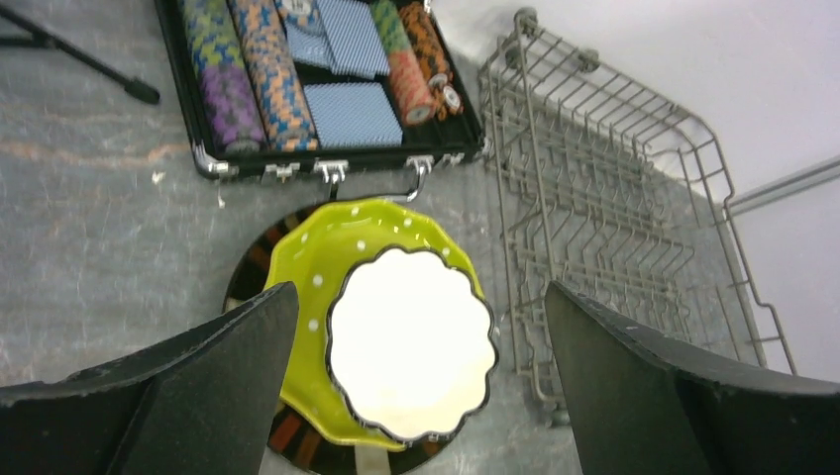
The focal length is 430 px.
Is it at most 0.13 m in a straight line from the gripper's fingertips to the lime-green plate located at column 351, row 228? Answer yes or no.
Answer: no
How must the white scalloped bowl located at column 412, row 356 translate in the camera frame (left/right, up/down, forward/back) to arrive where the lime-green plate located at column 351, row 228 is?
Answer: left 0.053 m / up 0.097 m / forward 0.038 m
